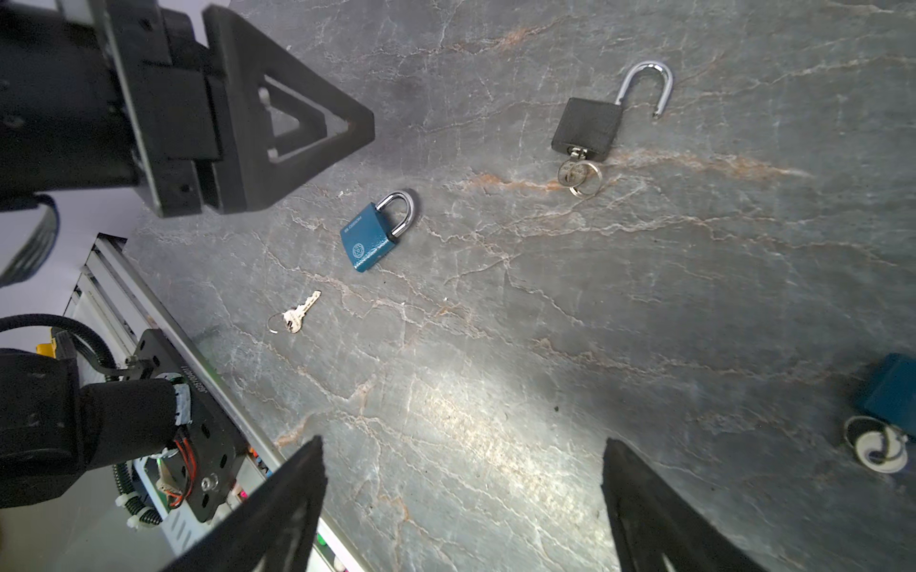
Operator: Looking at this photo, which direction (right or left) should the gripper shift to avoid the locked blue padlock at pixel (x=367, y=237)?
Robot: Right
Operator: Compared with the black padlock at pixel (x=589, y=122), is the locked blue padlock at pixel (x=367, y=237) further right or left in the photo?
Robot: Left
Operator: Moving 6.9 cm along the pointing direction, do the gripper's fingertips overshoot the locked blue padlock at pixel (x=367, y=237)? Reply YES or NO.
Robot: NO
Operator: Which is it in the photo: is the black padlock at pixel (x=589, y=122) up or down from the locked blue padlock at pixel (x=367, y=237)?
Robot: Up
Operator: Would the gripper's fingertips be short of the black padlock at pixel (x=589, y=122) after a 20 cm push forward? Reply YES or NO.
Robot: NO
